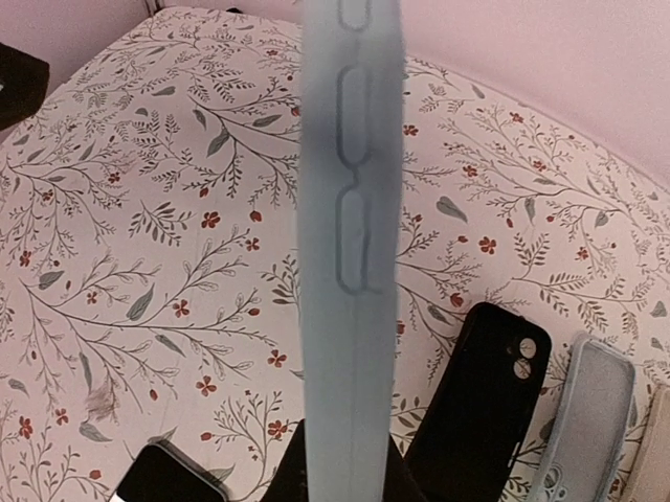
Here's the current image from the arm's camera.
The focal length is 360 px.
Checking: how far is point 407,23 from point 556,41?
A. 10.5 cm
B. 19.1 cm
B.

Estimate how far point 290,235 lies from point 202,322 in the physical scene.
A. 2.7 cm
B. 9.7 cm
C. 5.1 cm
B.

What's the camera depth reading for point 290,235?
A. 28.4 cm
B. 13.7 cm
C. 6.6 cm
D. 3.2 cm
A.

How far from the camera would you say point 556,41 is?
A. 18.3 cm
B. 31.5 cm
B.

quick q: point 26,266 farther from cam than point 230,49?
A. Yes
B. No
B.

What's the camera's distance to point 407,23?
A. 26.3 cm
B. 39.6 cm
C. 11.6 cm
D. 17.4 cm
B.

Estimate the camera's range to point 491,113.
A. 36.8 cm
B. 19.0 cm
A.

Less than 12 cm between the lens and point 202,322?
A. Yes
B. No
B.

